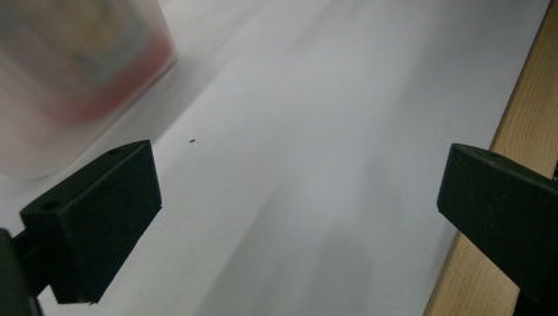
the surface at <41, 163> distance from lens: 0.16 metres
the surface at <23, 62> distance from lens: 0.13 metres
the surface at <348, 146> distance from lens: 0.15 metres
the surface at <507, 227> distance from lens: 0.06 metres
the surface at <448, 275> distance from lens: 0.11 metres
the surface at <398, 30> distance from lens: 0.19 metres
